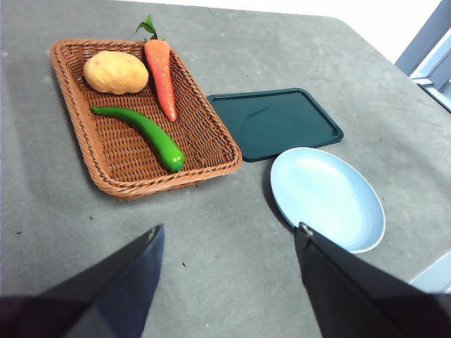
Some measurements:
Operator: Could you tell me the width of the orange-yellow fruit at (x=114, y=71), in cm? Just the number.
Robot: 6.2
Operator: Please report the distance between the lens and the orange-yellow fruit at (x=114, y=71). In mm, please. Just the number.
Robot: 466
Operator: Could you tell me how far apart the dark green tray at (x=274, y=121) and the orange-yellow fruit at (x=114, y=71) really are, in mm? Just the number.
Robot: 298
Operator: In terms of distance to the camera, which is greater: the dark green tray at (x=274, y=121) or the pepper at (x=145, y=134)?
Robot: dark green tray
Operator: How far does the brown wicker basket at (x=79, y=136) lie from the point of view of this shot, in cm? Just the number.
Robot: 36.8
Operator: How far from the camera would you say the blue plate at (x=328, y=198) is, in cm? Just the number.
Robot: 53.4
